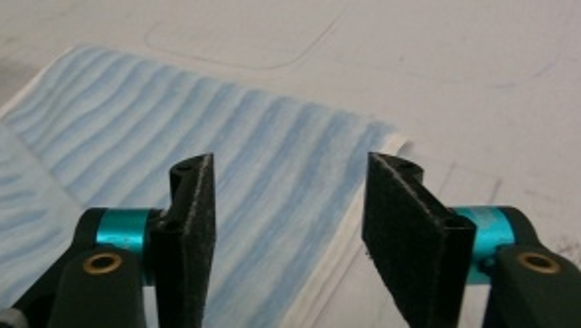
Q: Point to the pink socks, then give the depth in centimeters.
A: No pink socks in view, so I can't say.
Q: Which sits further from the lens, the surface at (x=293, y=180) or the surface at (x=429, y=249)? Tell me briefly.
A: the surface at (x=293, y=180)
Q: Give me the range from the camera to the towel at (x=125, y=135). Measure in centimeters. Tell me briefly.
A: Around 25.4 centimetres.
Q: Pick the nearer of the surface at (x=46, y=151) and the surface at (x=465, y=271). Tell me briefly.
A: I'd say the surface at (x=465, y=271).
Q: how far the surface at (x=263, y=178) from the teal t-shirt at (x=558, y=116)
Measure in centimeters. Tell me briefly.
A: This photo doesn't show any teal t-shirt.
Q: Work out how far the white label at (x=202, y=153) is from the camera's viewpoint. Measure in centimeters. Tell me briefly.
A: I don't see the white label anywhere in the frame.
